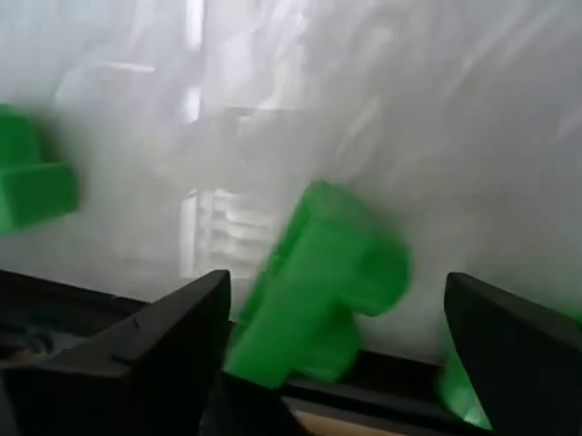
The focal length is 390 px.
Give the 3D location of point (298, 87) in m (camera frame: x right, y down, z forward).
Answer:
(0.002, -0.042, 0.127)

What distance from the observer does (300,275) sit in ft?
0.375

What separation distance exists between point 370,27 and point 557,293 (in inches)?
4.50

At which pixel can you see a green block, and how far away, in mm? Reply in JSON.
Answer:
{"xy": [317, 291], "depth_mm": 116}

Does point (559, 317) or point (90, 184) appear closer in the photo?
point (559, 317)

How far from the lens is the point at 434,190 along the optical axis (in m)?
0.134

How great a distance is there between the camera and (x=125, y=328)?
0.071 meters

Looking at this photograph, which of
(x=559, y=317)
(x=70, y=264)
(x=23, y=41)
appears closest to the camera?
(x=559, y=317)

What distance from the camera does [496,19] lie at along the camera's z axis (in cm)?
11.3

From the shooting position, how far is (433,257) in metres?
0.143

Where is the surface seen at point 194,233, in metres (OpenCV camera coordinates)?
(-0.037, 0.006, 0.152)

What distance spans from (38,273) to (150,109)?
0.092 metres

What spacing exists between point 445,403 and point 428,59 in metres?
0.122

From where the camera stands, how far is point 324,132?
0.131 m

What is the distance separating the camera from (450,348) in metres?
0.149

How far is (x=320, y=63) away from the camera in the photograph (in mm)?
124

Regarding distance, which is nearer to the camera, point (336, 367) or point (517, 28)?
point (517, 28)

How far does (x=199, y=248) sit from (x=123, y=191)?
0.036 m
